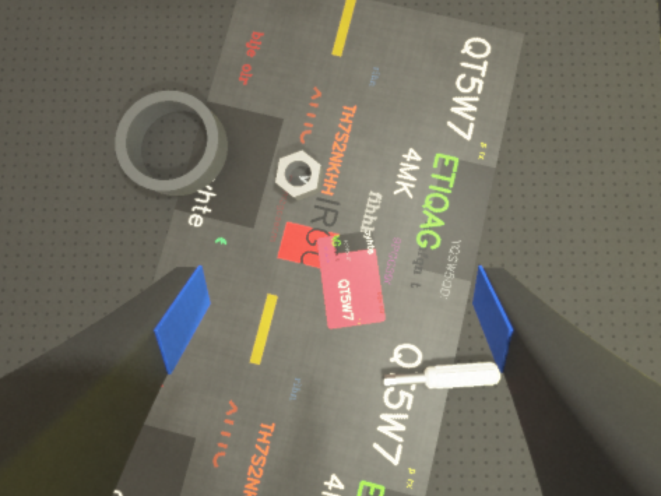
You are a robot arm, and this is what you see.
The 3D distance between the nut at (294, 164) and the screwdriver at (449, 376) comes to 23.8 centimeters.
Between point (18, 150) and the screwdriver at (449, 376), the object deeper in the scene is point (18, 150).
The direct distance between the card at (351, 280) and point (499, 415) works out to 18.3 centimeters.
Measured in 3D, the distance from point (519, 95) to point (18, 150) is 50.0 centimeters.
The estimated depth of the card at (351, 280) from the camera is 36.9 centimeters.
